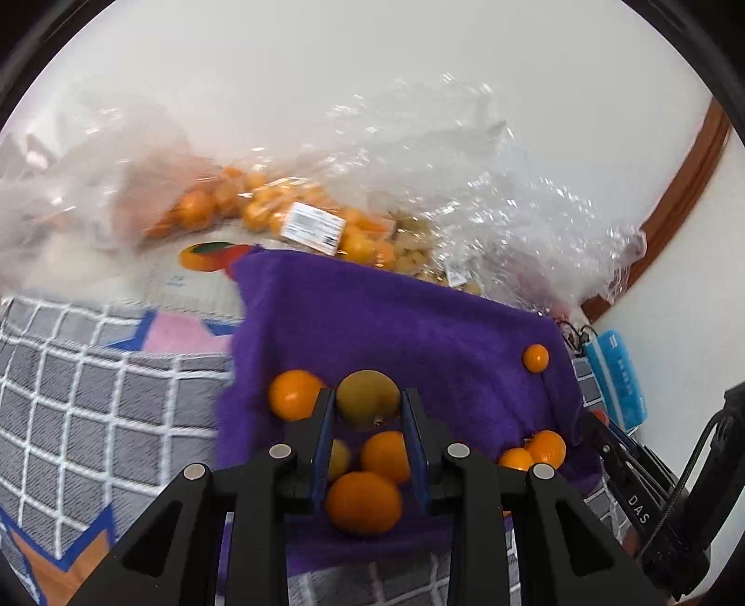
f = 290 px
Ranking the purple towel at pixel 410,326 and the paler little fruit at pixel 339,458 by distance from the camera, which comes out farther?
The purple towel

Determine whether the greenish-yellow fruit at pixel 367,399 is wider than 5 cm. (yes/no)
No

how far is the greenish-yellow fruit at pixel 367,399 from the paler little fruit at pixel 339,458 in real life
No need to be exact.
6 cm

